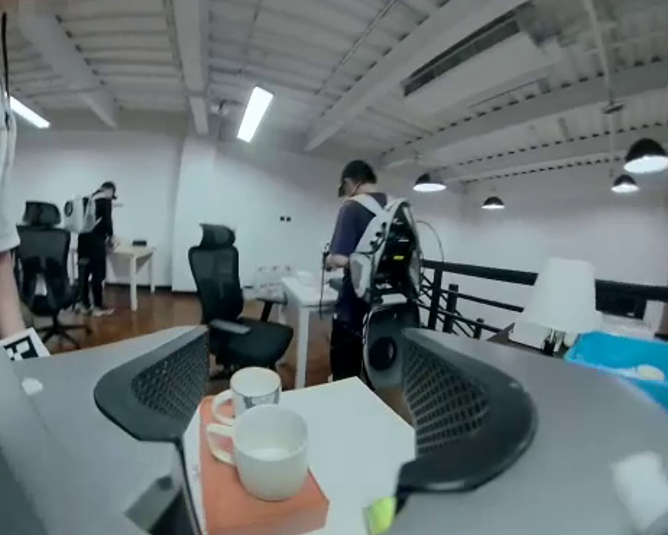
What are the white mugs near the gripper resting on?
The mugs are resting on an orange-red block that looks like a box or book.
what is distance between the mugs at pixel (255, 386) and pixel (151, 305)
3.43 m
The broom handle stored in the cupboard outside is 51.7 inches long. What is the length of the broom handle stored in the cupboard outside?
51.7 inches
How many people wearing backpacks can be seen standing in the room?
Two people
Pixel (307, 96) or the mugs at pixel (255, 386), which one's closer?
the mugs at pixel (255, 386)
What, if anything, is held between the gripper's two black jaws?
The gripper isn't holding anything, as its jaws are open.
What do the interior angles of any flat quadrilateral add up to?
They add up to 360 degrees.
